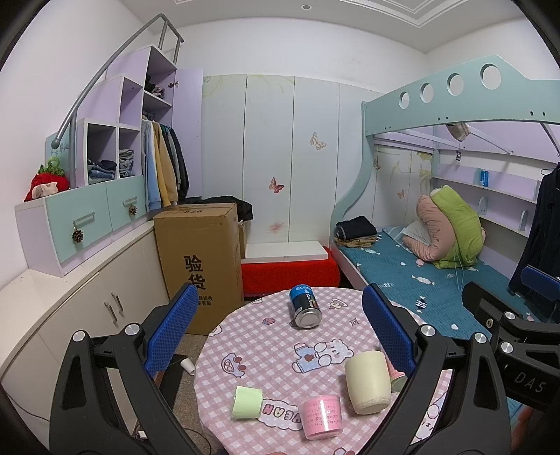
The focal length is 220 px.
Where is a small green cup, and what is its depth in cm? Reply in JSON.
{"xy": [247, 403], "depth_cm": 23.8}
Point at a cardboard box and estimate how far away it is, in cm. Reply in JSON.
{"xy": [200, 259], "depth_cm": 110.0}
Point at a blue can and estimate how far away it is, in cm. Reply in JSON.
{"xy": [305, 306], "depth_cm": 47.0}
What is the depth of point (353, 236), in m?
1.63
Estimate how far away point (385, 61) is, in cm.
147.6
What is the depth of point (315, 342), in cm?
42.8
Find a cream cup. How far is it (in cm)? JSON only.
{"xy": [368, 382], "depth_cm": 25.5}
